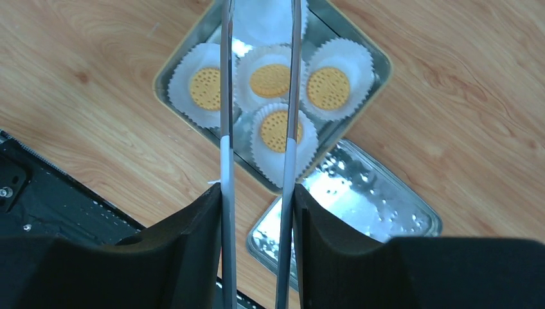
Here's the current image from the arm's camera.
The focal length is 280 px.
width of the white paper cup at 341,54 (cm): 7.3
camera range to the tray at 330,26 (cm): 30.8
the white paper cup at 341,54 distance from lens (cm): 30.0
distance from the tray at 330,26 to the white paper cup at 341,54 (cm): 3.7
